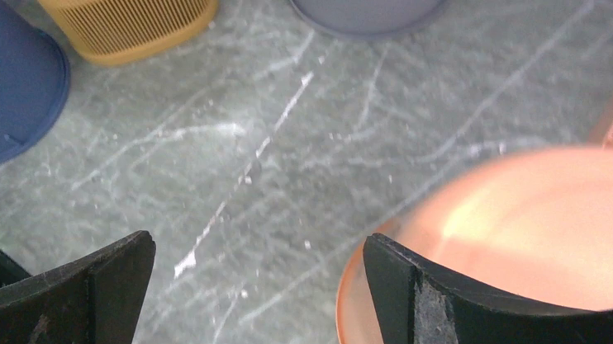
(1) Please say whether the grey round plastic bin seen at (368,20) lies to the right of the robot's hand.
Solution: yep
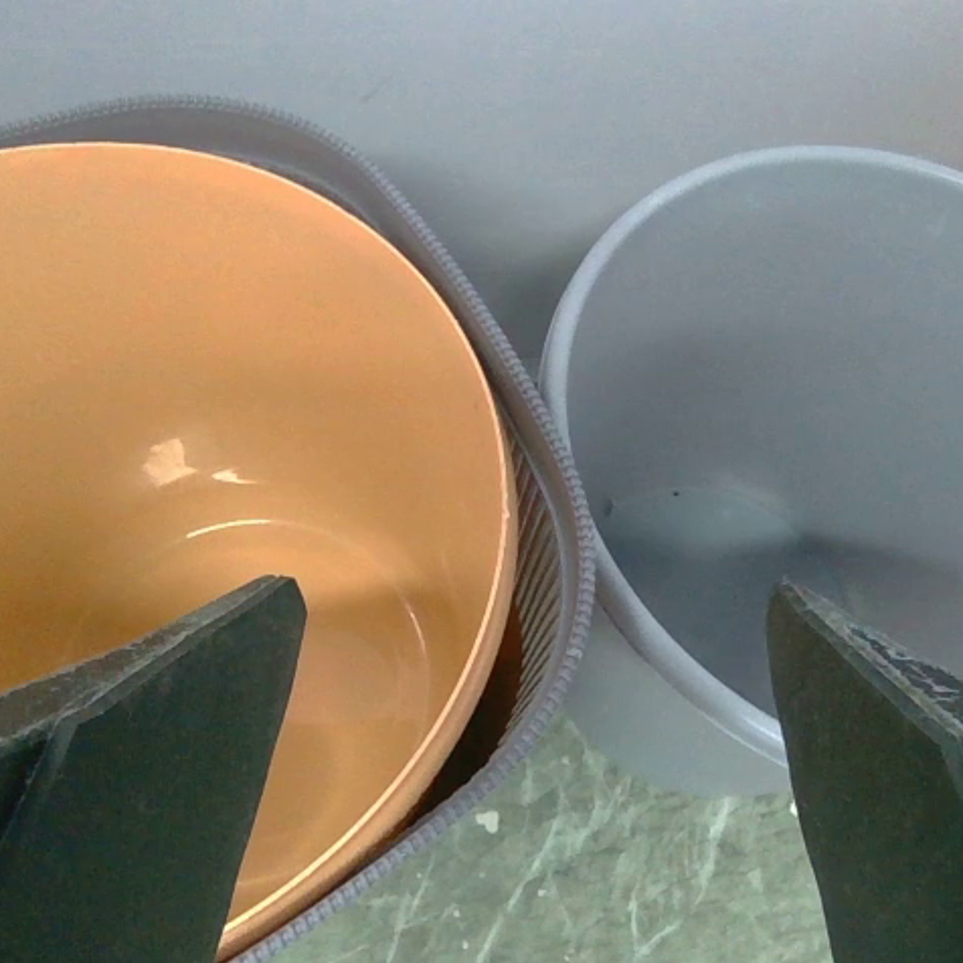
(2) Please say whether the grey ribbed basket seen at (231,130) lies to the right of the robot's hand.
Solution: nope
